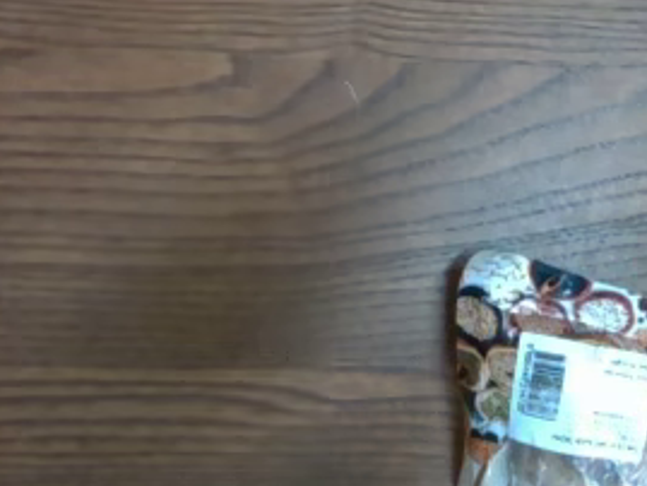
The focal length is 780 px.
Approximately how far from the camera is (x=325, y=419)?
0.31 m

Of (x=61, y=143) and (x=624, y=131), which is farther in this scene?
(x=61, y=143)

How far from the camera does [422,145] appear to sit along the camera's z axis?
0.31m

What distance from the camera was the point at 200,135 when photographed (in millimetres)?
320

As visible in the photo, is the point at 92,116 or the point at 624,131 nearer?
the point at 624,131

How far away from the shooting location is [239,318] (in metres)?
0.32

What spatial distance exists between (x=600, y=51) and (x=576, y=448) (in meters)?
0.16

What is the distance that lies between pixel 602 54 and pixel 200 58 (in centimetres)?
15.7

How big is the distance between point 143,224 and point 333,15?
0.11m

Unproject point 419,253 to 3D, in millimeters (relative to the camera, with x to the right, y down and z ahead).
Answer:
(38, 4, 309)

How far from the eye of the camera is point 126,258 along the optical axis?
1.054 ft

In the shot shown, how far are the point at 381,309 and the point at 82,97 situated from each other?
0.14m

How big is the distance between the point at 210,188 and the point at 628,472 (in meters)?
0.19

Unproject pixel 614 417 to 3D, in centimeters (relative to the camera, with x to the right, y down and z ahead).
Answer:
(9.9, 6.0, 25.2)

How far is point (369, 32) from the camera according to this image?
1.033ft

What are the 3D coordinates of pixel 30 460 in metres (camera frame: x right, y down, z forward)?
(-0.110, 0.085, 0.322)

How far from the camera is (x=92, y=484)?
0.32m

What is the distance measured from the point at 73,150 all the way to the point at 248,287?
83mm

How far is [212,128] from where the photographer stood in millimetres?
320

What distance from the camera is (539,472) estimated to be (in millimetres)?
266
